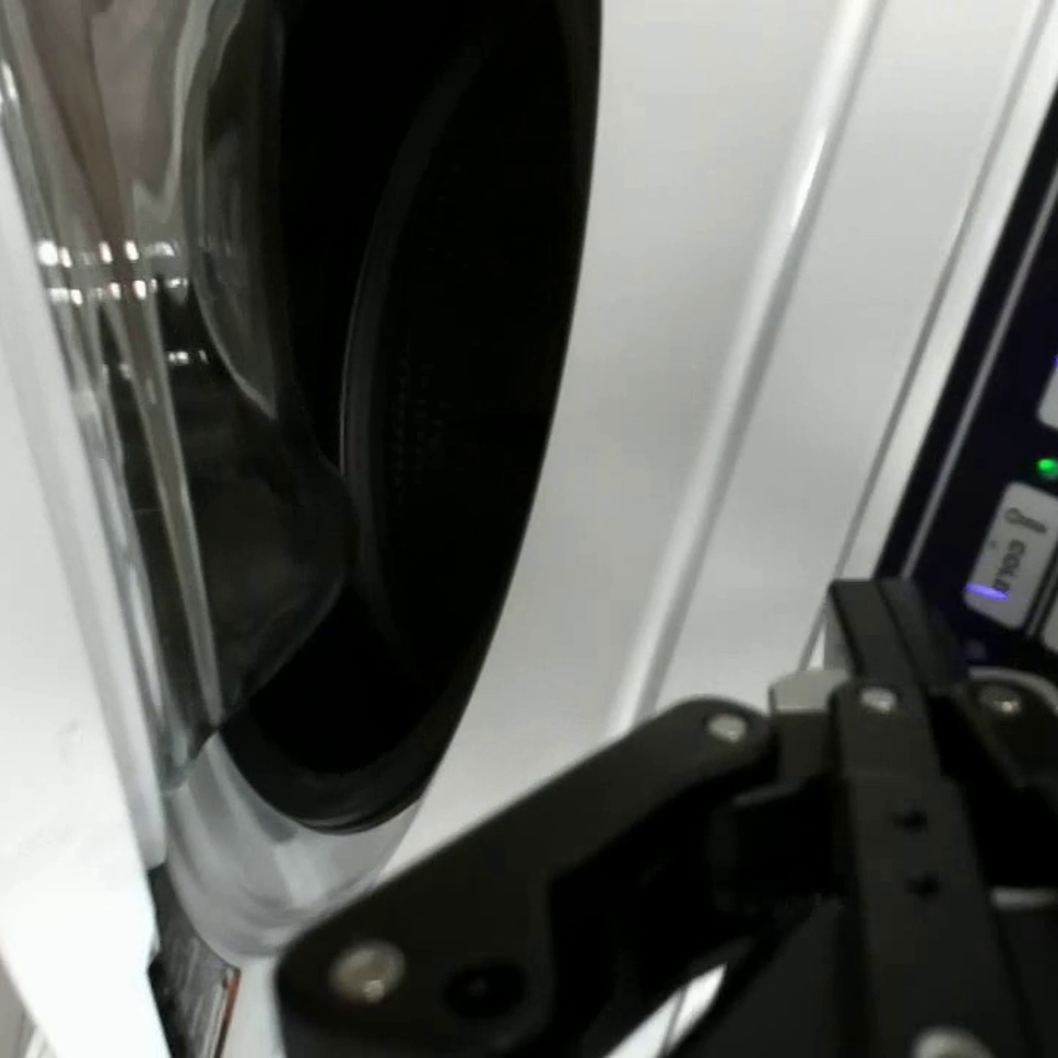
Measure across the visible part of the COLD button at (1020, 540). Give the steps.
Real size ≈ 2.3 cm
Endpoints: (989, 616), (1041, 492)
Size in the image = √((1041 − 989)² + (616 − 492)²) = 134 px
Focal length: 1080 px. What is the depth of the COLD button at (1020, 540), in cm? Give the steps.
Distance = focal length × real size / size in the image = 1080 × 2.3 / 134 = 18.5 cm
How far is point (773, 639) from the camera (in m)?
0.22
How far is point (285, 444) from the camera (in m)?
0.46
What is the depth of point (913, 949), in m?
0.08
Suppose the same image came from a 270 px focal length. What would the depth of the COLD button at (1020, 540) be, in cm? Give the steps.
Distance = focal length × real size / size in the image = 270 × 2.3 / 134 = 4.6 cm
